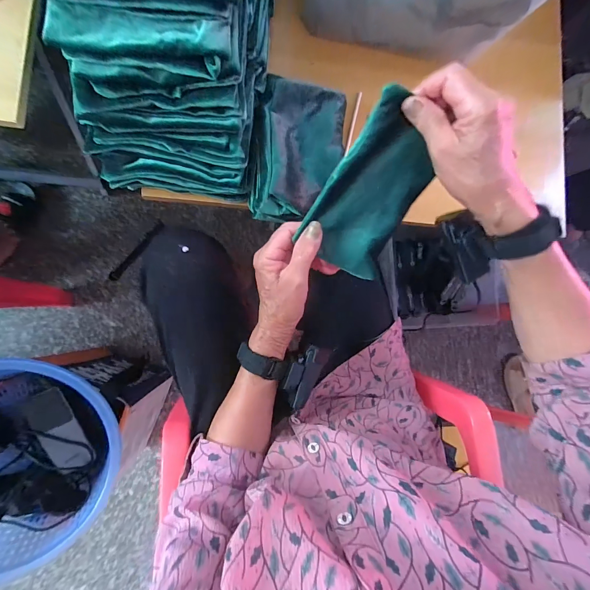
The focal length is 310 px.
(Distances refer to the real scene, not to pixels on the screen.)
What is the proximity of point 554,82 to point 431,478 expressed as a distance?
0.619m

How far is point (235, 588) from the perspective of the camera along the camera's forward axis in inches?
7.90

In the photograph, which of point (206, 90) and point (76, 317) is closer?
point (206, 90)

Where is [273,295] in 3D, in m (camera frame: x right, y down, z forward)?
(-0.022, 0.000, 0.322)

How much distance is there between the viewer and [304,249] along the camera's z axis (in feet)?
1.020

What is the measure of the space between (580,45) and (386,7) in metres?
0.491

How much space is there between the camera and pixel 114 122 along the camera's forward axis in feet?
1.097

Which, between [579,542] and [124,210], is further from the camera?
[124,210]

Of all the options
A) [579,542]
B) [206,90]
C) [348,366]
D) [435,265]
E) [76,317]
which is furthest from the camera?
[435,265]

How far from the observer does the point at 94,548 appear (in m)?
0.759

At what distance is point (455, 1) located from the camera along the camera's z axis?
14.30 inches

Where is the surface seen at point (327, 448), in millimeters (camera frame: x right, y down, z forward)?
(35, 163, 333)

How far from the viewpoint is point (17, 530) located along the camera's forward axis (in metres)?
0.442

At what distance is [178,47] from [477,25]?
36.4 cm

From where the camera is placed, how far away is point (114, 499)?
0.772m

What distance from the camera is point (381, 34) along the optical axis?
1.364ft

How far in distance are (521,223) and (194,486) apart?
15.92 inches

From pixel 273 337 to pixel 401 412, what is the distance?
241 millimetres

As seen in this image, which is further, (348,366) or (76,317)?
(76,317)

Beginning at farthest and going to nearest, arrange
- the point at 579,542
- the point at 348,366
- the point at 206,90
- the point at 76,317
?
the point at 76,317, the point at 348,366, the point at 206,90, the point at 579,542

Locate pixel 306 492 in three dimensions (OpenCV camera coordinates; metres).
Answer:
(0.011, 0.199, 0.315)

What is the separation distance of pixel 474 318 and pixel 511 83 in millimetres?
604

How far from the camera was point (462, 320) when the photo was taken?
934 mm
